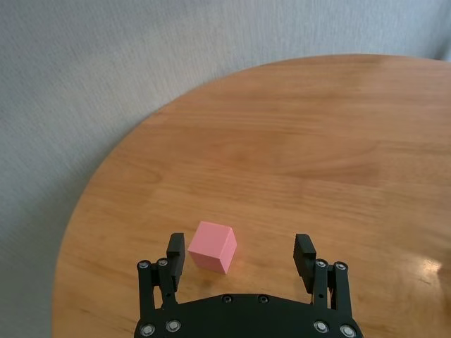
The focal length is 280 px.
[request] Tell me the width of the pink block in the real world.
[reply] about 40mm
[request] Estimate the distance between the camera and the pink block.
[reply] about 229mm
